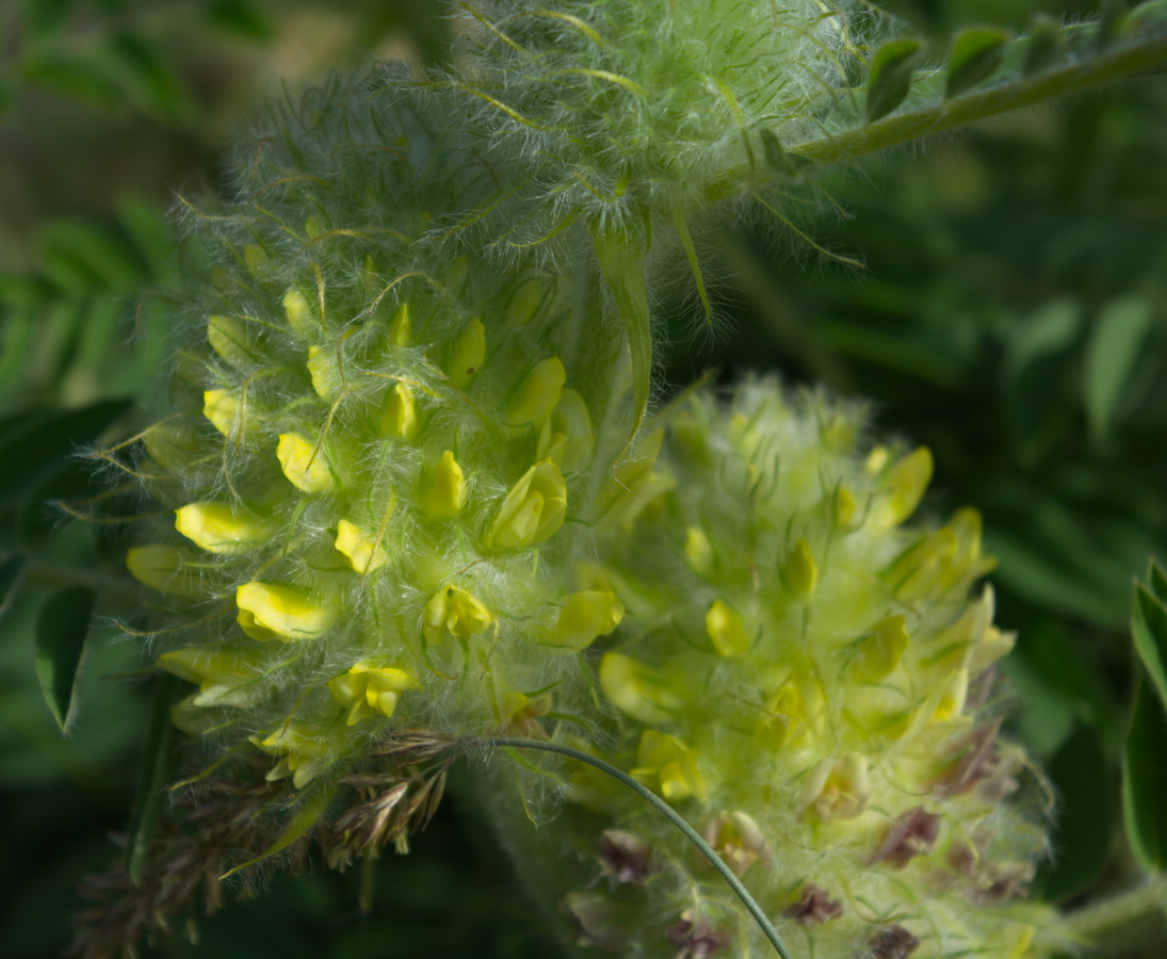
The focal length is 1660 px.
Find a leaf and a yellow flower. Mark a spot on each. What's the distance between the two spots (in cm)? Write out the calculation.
Leaf: at (629, 307), depth ≈ 14.3 cm
Yellow flower: at (216, 673), depth ≈ 15.5 cm
Difference in the image plane ≈ 5.0 cm
Depth difference = 15.5 − 14.3 = 1.2 cm
Total distance = √(difference in the image plane² + depth difference²) = √(5.0² + 1.2²) = 5.1 cm
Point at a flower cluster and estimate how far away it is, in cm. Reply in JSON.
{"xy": [367, 467], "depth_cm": 15.1}
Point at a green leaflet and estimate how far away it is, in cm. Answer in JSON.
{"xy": [151, 776], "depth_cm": 16.7}
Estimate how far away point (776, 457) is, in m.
0.174
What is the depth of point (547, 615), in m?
0.154
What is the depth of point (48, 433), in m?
0.195
